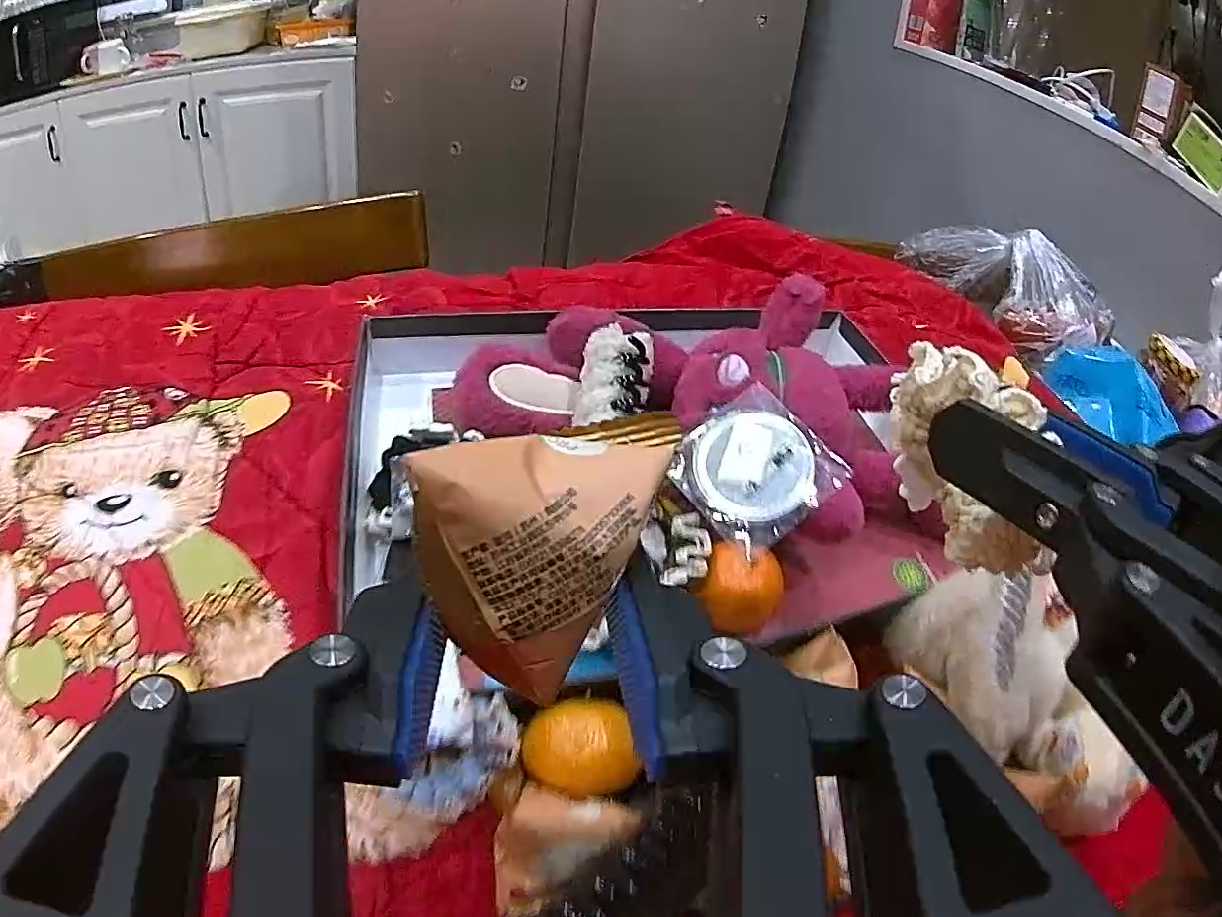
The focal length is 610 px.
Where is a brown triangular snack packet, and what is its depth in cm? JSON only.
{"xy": [539, 540], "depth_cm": 9.2}
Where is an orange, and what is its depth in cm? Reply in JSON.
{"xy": [740, 585], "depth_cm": 21.0}
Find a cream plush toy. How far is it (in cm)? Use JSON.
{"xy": [993, 640], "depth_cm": 16.3}
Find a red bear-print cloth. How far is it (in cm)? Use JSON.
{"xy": [43, 540], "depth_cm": 22.4}
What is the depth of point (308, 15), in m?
1.390
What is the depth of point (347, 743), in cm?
6.7
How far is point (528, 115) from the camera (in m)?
1.106
